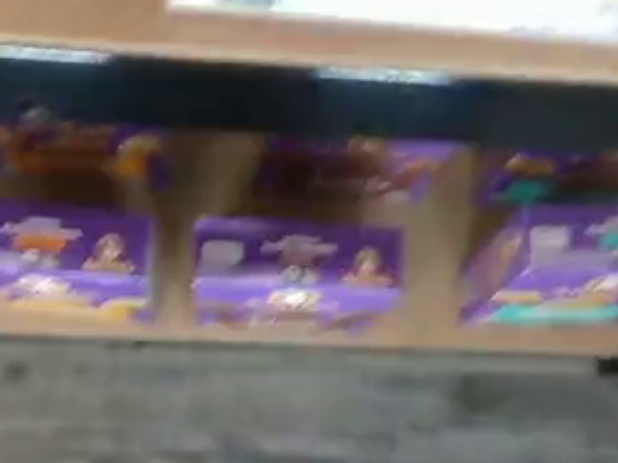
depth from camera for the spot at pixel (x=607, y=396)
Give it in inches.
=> 40.8 inches
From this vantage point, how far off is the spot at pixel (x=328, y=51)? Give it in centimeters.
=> 30.9 centimeters
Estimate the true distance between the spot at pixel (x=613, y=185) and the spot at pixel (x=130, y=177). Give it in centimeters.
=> 39.3 centimeters
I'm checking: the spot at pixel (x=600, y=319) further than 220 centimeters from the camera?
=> no
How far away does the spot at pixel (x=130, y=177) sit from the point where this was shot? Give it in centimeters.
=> 94.5 centimeters
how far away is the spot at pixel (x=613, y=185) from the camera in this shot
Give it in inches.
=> 36.1 inches
